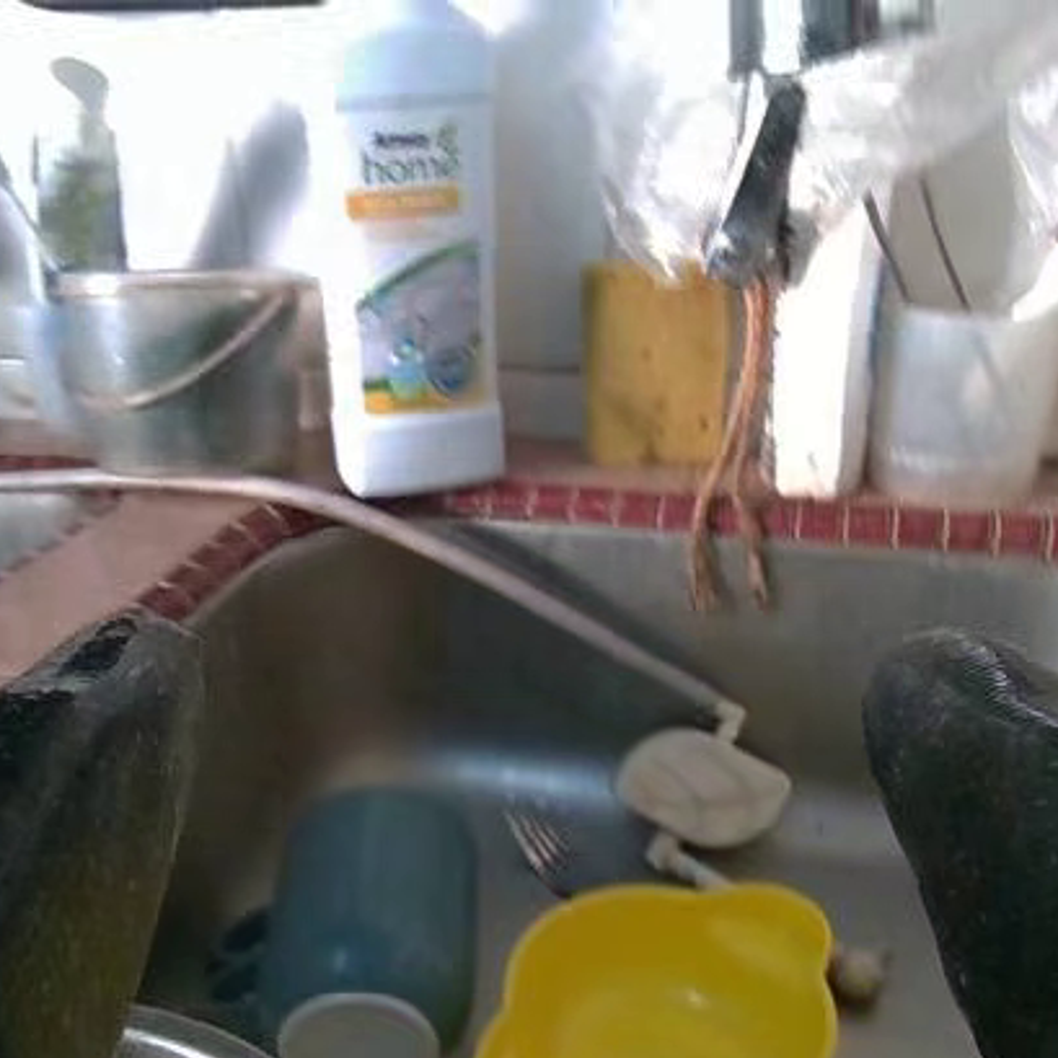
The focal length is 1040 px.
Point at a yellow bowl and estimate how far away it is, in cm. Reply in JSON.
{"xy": [655, 1036], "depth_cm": 36.4}
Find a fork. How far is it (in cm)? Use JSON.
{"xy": [539, 839], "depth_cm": 49.3}
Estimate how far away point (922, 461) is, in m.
0.444
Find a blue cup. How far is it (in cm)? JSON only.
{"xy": [371, 932], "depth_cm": 36.9}
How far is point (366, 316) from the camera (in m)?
0.445
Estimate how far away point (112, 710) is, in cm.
7.7
